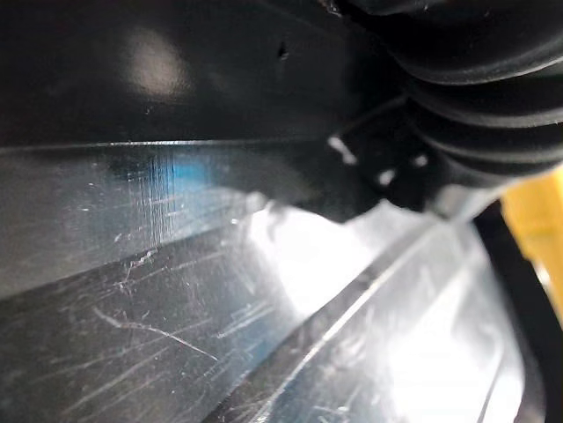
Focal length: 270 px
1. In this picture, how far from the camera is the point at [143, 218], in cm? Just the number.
8.0
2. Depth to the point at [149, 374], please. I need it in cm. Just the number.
7.6
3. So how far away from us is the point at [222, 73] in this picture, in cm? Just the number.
8.2
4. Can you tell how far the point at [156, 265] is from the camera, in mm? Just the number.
78
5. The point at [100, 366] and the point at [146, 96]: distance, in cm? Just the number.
7.6
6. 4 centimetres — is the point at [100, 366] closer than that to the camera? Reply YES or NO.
NO
